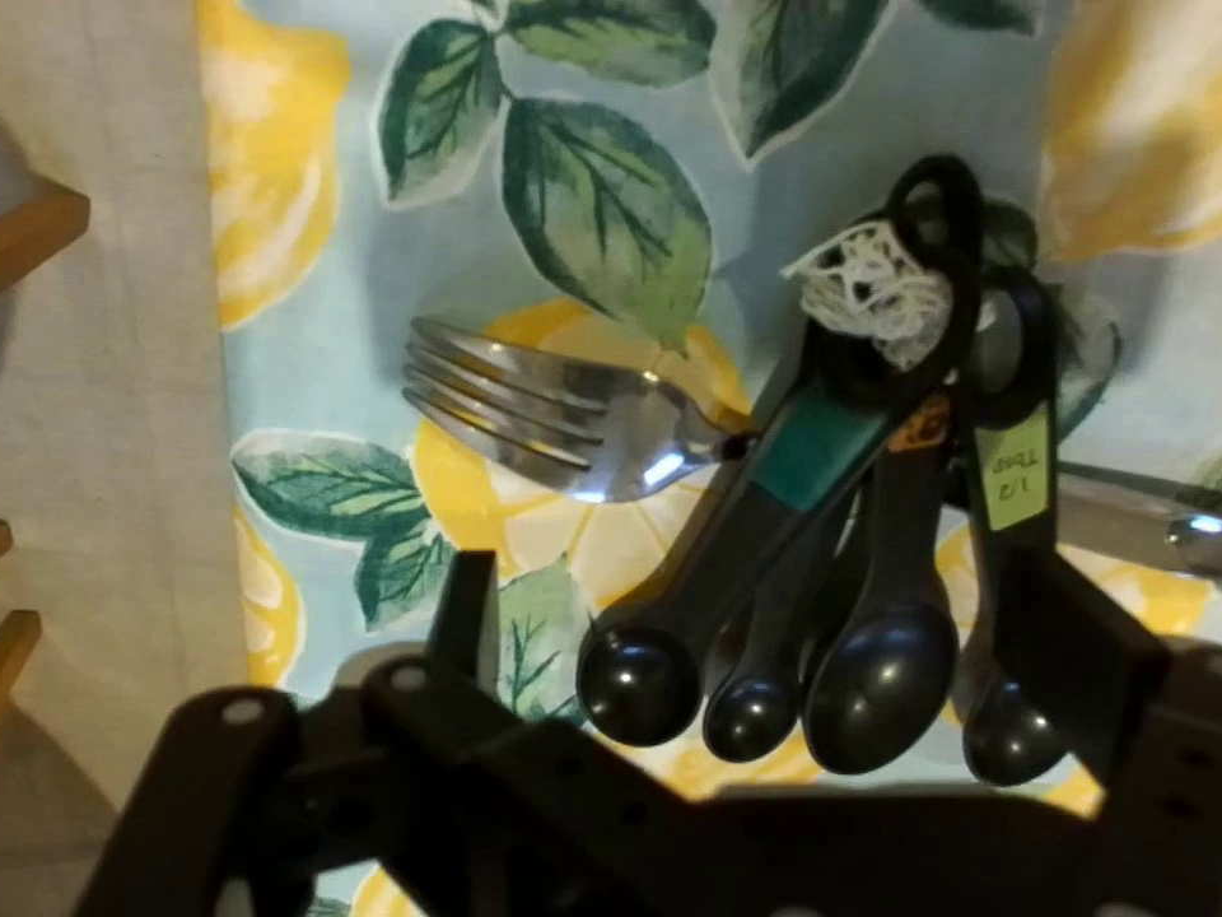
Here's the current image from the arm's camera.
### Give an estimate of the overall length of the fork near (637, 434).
The overall length of the fork near (637, 434) works out to 6.8 cm.

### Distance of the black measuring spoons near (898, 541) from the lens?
From the viewpoint of this photo, the black measuring spoons near (898, 541) is 20.0 cm away.

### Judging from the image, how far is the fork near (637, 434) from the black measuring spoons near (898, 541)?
The Euclidean distance from the fork near (637, 434) to the black measuring spoons near (898, 541) measures 6.2 cm.

